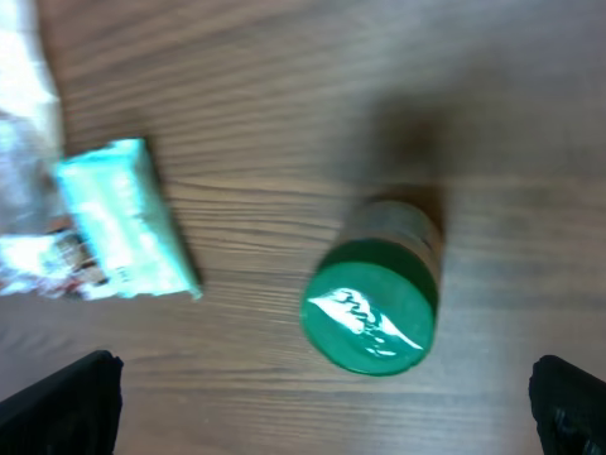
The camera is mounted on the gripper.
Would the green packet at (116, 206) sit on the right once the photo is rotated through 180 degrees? Yes.
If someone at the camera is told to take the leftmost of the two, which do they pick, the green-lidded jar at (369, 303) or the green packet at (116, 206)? The green packet.
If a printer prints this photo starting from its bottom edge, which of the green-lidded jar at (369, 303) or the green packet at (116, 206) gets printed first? The green-lidded jar.
